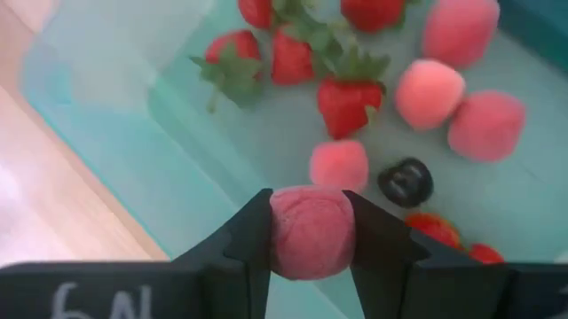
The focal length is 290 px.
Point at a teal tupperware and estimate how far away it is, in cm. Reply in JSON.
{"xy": [184, 160], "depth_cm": 19.1}
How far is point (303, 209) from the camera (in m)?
0.08
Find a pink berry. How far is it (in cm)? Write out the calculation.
Location: (488, 123)
Edge pixels: (472, 160), (502, 93)
Size in pixels = √((502 − 472)² + (160 − 93)²) = 73 px
Physical size ≈ 3.4 cm
Depth = focal length × physical size ÷ size in pixels = 290 × 3.4 ÷ 73 = 13.5 cm
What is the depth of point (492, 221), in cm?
15.1
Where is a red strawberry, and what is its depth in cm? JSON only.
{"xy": [429, 222], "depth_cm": 14.3}
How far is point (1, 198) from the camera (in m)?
0.23
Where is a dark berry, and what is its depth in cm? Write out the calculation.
Location: (405, 181)
Edge pixels: (385, 196), (429, 172)
Size in pixels = √((429 − 385)² + (196 − 172)²) = 50 px
Physical size ≈ 2.5 cm
Depth = focal length × physical size ÷ size in pixels = 290 × 2.5 ÷ 50 = 14.5 cm
